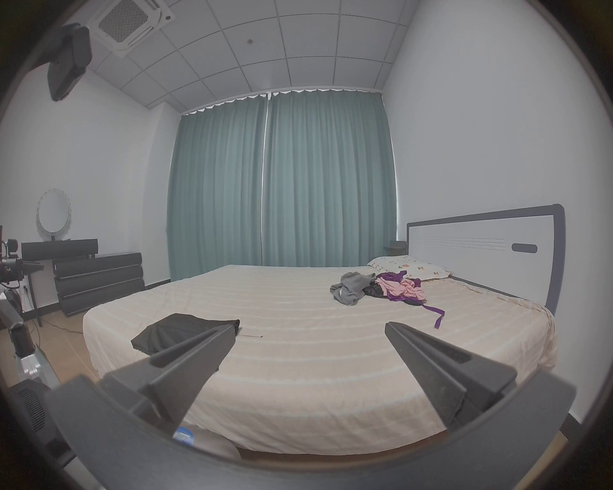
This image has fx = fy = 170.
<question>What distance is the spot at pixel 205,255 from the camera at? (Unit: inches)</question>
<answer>81.4 inches</answer>
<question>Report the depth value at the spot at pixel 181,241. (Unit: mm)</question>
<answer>2079 millimetres</answer>
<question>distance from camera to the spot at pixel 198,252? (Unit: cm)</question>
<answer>207.2 centimetres</answer>
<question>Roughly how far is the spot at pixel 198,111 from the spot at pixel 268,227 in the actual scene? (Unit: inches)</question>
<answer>96.0 inches</answer>
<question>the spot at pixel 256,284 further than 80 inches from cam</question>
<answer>nope</answer>
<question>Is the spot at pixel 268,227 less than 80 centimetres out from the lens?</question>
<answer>nope</answer>
